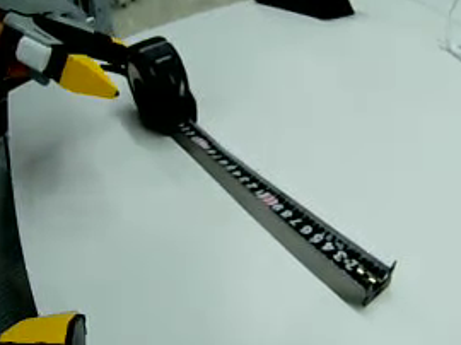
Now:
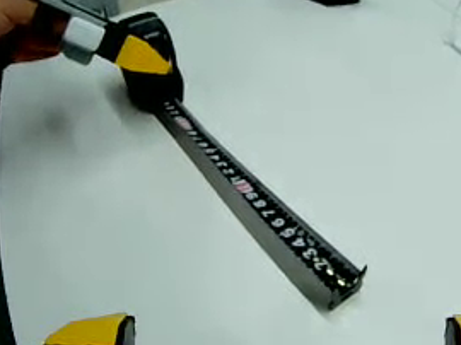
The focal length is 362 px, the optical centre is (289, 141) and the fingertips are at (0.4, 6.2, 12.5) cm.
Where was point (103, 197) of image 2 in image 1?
[125, 215]
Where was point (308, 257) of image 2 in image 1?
[338, 259]
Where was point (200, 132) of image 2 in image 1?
[219, 150]
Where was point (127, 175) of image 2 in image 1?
[148, 194]
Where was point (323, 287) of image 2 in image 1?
[357, 286]
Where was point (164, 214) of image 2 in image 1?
[192, 230]
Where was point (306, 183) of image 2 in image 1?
[324, 187]
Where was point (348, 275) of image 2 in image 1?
[378, 272]
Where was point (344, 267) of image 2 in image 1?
[373, 265]
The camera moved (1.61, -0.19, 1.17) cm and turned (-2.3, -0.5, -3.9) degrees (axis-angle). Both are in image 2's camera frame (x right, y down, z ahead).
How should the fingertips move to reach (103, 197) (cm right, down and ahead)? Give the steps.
Same point in image 1: (125, 215)
Lens distortion: too large to triangulate
Depth ≈ 24.4 cm
Right of the camera ≈ -14.0 cm
Down from the camera ≈ 4.2 cm
From the fingertips = (right, down, depth) − fingertips = (-14.0, 4.2, 24.4) − (0.4, 6.2, 12.5) = (-14.4, -2.0, 11.9) cm
Would closing now pinch that exact spot? no
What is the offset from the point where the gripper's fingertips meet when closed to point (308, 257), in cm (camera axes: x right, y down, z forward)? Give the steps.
Same point in image 1: (338, 259)
Lens distortion: too large to triangulate
Depth ≈ 19.6 cm
Right of the camera ≈ 1.1 cm
Down from the camera ≈ 6.5 cm
From the fingertips = (right, down, depth) − fingertips = (1.1, 6.5, 19.6) − (0.4, 6.2, 12.5) = (0.7, 0.3, 7.1) cm
Would closing now pinch that exact spot? no
